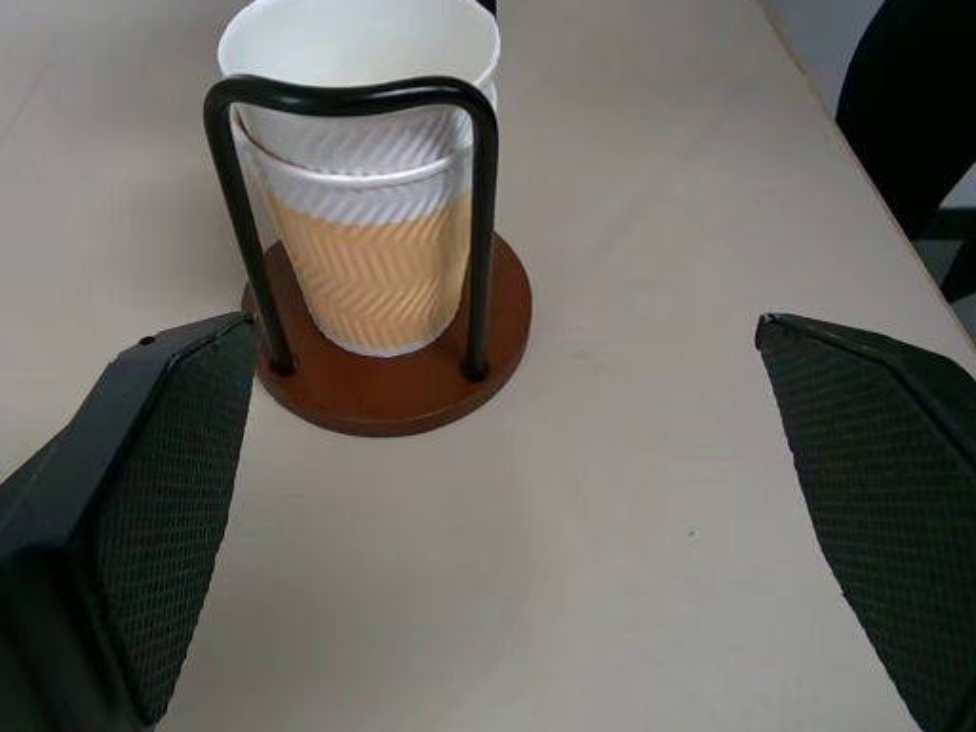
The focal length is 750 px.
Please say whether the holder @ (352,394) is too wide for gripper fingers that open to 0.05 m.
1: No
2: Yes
2
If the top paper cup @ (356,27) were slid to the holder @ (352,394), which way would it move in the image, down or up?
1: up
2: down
2
